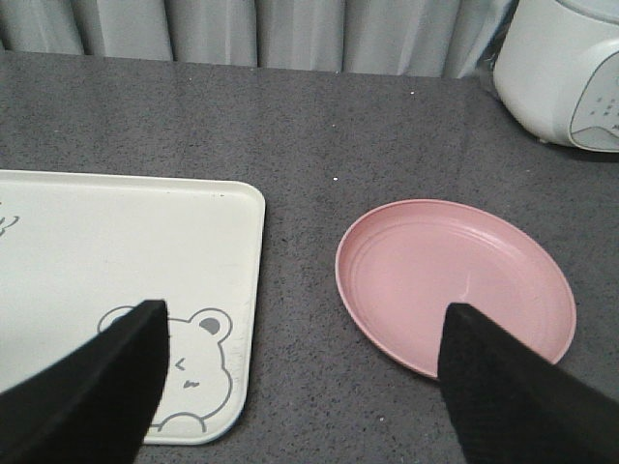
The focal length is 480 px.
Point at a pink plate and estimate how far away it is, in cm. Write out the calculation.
Pixel: (413, 256)
Edge pixels: (342, 298), (560, 270)
Span in the image = sqrt((560 - 342)^2 + (298 - 270)^2) = 220 px
True span: about 19.4 cm
Distance = focal length * true span / span in the image = 480 * 19.4 / 220 = 42.3 cm
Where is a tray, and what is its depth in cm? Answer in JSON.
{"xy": [93, 246], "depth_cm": 43.9}
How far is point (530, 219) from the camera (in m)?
0.507
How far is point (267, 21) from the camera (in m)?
0.699
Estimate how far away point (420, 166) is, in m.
0.565
